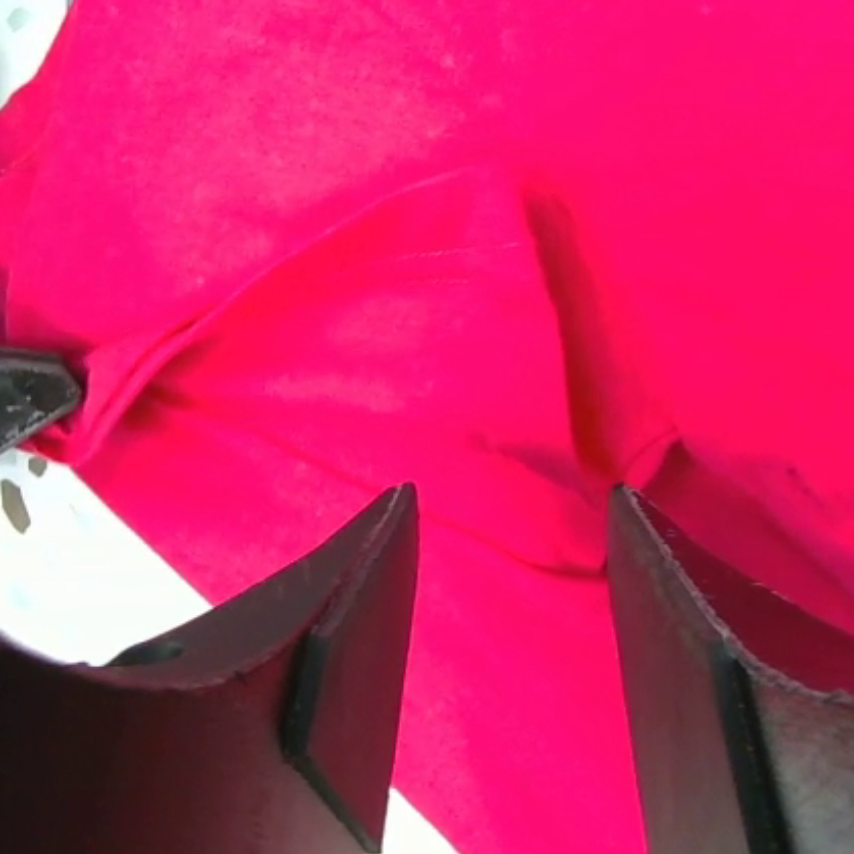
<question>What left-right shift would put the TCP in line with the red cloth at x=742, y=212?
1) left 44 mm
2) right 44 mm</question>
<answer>2</answer>
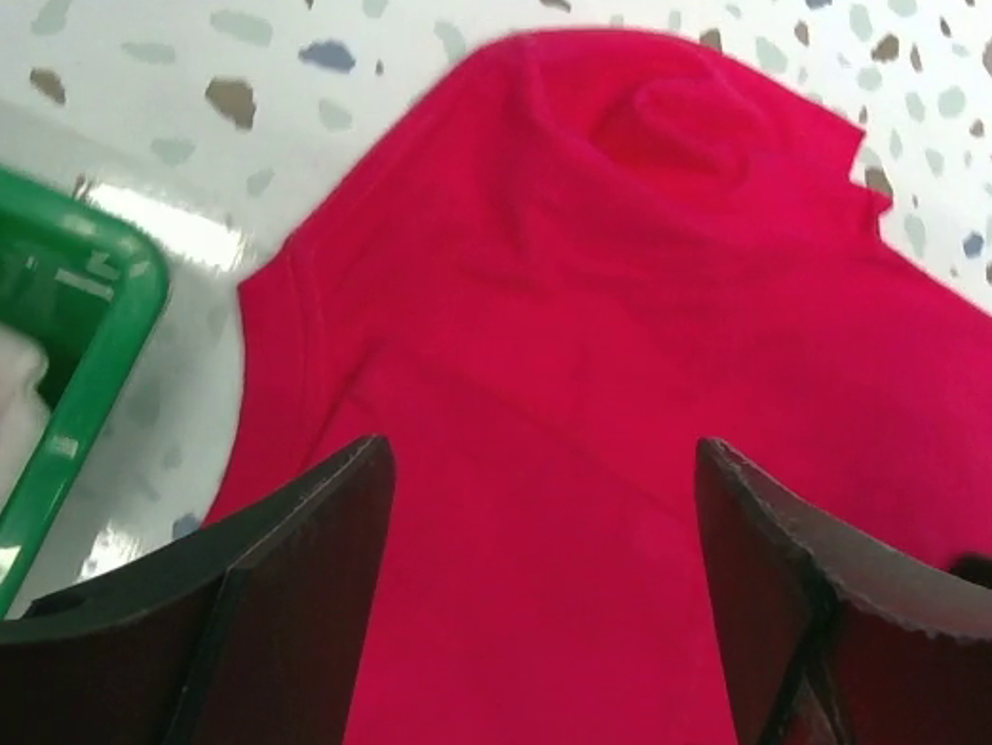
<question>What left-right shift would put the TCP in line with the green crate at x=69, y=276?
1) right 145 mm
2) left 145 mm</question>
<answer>2</answer>
